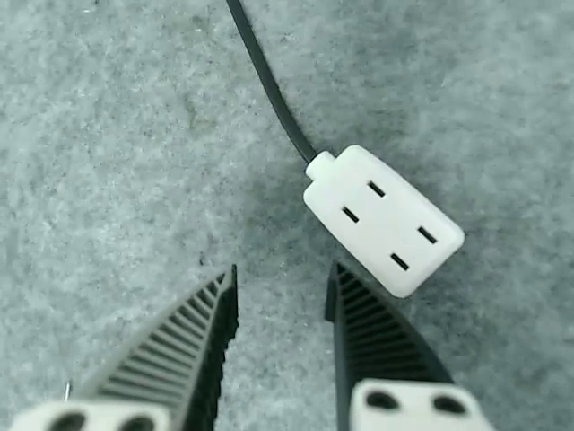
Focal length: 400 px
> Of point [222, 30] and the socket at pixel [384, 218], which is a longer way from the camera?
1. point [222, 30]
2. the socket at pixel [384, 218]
1.
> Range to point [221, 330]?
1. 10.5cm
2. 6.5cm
1.
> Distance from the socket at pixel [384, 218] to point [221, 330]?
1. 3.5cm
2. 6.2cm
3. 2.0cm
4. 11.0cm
2.
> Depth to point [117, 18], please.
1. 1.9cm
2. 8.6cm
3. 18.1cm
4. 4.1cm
3.
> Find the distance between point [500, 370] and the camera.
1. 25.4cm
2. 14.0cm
2.
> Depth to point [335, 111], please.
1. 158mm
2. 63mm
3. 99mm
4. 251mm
1.
